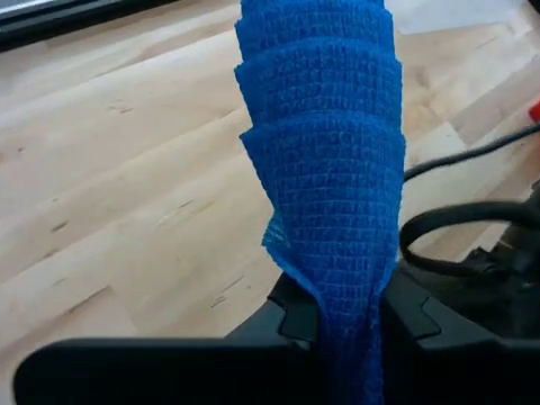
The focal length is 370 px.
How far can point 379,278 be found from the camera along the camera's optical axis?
8.0 centimetres

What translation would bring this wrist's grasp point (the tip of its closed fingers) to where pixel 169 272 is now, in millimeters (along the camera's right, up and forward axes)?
(-106, -40, 212)

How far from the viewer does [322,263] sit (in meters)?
0.08

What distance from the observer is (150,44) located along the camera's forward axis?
0.39 metres

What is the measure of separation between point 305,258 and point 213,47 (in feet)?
1.22

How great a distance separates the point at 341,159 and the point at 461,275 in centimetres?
17.9

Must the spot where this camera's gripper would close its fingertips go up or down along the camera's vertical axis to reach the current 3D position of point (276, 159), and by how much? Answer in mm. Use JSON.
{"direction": "up", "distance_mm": 30}

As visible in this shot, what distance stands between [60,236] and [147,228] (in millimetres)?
66

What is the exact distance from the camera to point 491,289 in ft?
0.67

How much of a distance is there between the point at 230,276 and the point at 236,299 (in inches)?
0.85

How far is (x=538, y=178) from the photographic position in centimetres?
44.9

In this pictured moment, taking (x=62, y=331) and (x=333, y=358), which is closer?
(x=333, y=358)

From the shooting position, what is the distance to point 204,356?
0.04 m

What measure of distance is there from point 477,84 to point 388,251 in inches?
19.94

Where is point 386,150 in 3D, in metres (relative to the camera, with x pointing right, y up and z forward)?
(0.027, 0.012, 0.083)

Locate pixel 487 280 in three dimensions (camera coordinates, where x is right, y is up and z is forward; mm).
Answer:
(135, -48, 211)

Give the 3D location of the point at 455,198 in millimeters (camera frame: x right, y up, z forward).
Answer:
(218, 5, 408)

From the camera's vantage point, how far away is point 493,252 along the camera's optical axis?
227 mm

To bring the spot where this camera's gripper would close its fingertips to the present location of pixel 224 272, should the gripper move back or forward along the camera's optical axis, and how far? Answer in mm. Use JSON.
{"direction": "forward", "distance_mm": 221}

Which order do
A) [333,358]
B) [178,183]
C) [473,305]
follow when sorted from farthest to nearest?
[178,183], [473,305], [333,358]

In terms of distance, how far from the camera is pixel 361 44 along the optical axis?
8.1 centimetres

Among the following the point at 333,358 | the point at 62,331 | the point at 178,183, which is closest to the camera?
the point at 333,358

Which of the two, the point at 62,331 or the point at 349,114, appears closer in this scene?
the point at 349,114

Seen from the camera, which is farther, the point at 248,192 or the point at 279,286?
the point at 248,192

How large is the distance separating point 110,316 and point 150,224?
80 mm

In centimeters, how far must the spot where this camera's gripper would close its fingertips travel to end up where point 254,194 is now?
25.4

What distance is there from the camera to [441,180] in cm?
41.2
